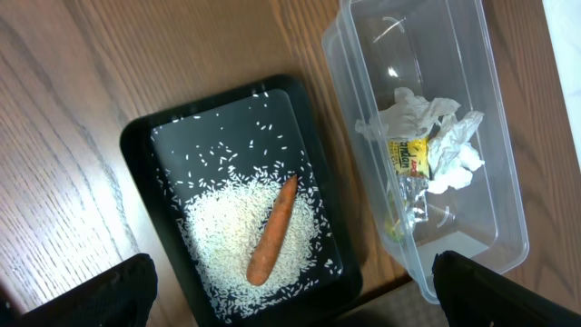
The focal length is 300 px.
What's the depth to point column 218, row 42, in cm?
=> Approximately 31.9 centimetres.
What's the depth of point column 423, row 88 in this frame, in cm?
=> Estimated at 37.0 centimetres.
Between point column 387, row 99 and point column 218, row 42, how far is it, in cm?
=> ~21.0 centimetres
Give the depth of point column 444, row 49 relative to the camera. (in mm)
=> Somewhere near 321 millimetres.
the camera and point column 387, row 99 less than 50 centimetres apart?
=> Yes.
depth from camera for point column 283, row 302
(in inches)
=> The depth is 14.5 inches.
